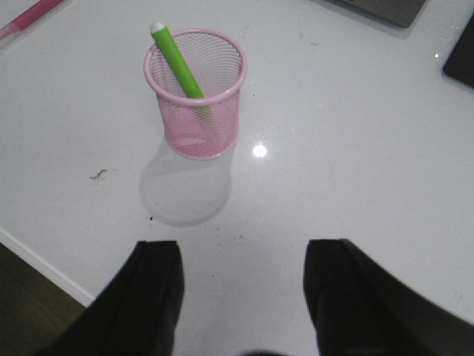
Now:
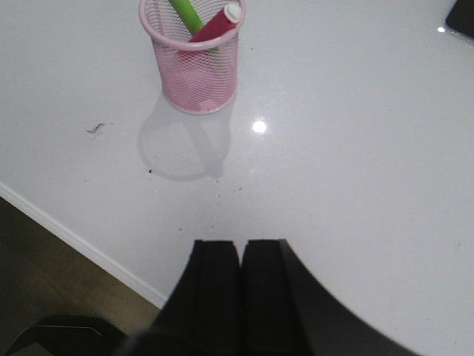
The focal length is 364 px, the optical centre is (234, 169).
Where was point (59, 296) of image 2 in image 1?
[55, 327]
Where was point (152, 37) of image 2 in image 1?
[157, 92]
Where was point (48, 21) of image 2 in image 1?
[54, 66]
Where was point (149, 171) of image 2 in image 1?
[150, 218]
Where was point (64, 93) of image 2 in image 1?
[68, 138]
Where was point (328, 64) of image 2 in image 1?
[328, 110]
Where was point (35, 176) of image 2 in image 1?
[36, 223]
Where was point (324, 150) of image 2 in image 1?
[324, 198]
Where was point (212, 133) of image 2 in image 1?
[214, 179]
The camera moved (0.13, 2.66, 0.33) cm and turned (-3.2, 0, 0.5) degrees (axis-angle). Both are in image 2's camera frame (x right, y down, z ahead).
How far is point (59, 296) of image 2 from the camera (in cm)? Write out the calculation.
Match in image 1: (55, 327)
Lens distortion: small
With the camera's turn undone = (55, 327) rotated by (3.2, 0, -0.5) degrees = (60, 305)
Disparity in y = 305 - 296 = 9 px, too small to triangulate
Depth ≈ 97.7 cm
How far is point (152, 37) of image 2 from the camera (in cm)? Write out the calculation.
Match in image 1: (157, 92)
Lens distortion: small
With the camera's turn undone = (157, 92) rotated by (3.2, 0, -0.5) degrees = (155, 71)
Disparity in y = 71 - 37 = 34 px
Pixels from centre = 71 - 169 = -98 px
Depth = (focal length · move down - pixels from centre · move ahead) / disparity = (364 · 2.66 - (-98) · 0.33) / 34 = (968.24 - (-32.34)) / 34 = 1000.58 / 34 = 29.4 cm
